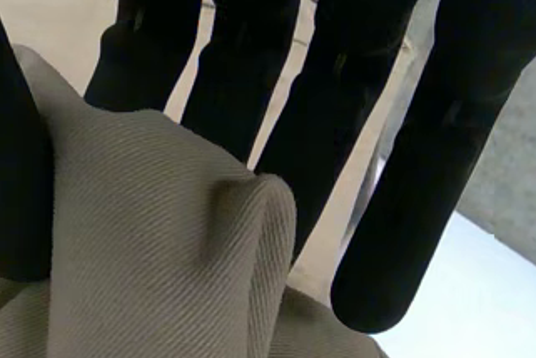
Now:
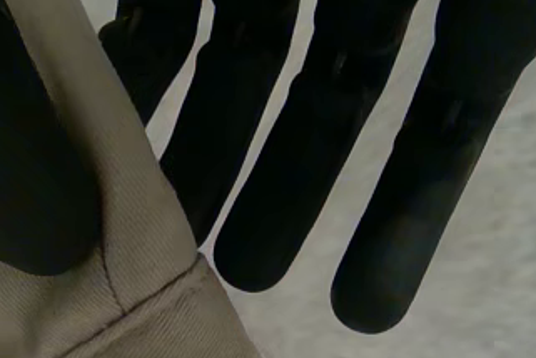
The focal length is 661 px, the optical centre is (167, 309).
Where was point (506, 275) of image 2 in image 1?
out of view
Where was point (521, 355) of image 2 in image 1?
out of view
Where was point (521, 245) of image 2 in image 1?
out of view
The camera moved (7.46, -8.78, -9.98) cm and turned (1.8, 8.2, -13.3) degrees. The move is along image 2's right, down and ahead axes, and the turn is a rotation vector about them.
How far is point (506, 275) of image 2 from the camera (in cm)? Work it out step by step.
In image 1: out of view, so can't triangulate
Depth by eye ≈ 60.6 cm
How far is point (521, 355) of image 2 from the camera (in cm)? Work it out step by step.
In image 1: out of view, so can't triangulate
Depth by eye ≈ 61.2 cm
